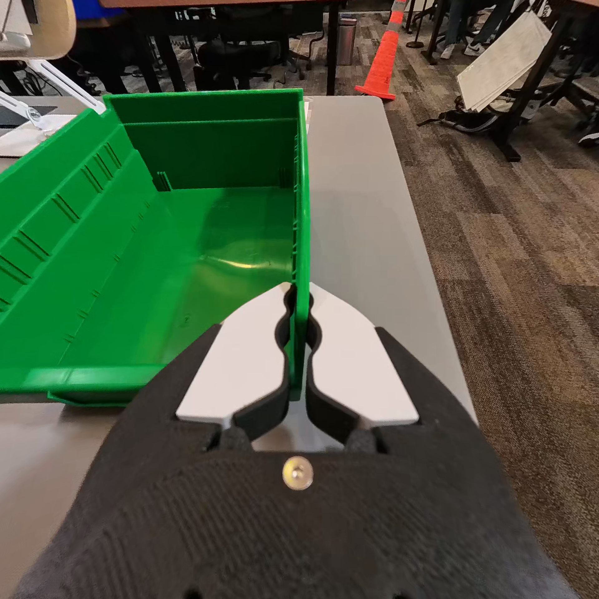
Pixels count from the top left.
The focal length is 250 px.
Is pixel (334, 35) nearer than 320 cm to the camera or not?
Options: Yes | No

Yes

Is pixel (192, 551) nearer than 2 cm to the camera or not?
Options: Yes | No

No

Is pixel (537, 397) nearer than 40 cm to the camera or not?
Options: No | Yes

No

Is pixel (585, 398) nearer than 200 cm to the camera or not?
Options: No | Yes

Yes

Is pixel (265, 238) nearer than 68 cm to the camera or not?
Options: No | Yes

Yes

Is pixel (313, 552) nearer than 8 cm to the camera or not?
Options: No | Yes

Yes

